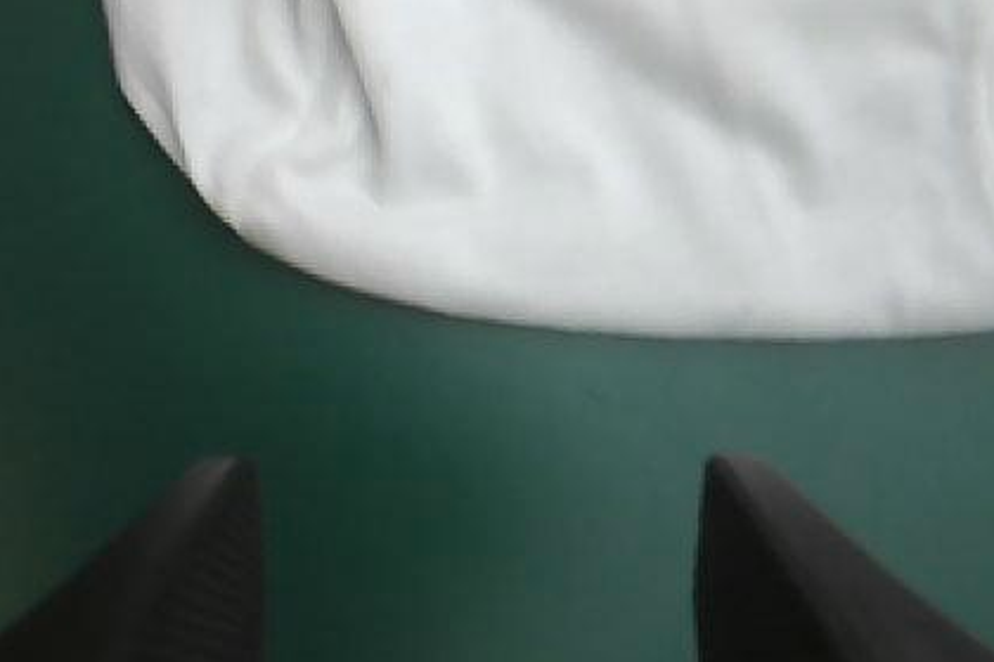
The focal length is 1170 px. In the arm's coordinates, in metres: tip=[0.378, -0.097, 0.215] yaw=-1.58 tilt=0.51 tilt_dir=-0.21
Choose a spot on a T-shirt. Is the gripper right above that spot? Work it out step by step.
T-shirt: at (654, 29)
Spot straight below the gripper: (422, 463)
Offset right in the image ≈ 0.050 m
Offset up in the image ≈ 0.090 m
Image right, in the arm's axes = (cos(yaw), sin(yaw)) = (cos(-1.58), sin(-1.58)) = (-0.009, -1.000)
Image up, in the arm's axes = (-sin(yaw), cos(yaw)) = (1.000, -0.009)
Move = offset right × image right + offset up × image up = 0.050 × (-0.009, -1.000) + 0.090 × (1.000, -0.009) = (0.090, -0.051) m
Goal = tip + move = (0.378, -0.097) + (0.090, -0.051) = (0.468, -0.148) m
Length of the move = √(0.090² + (-0.051)²) = 0.103 m
Lined up (within 0.02 m)? 0.103 ≥ 0.02, so no
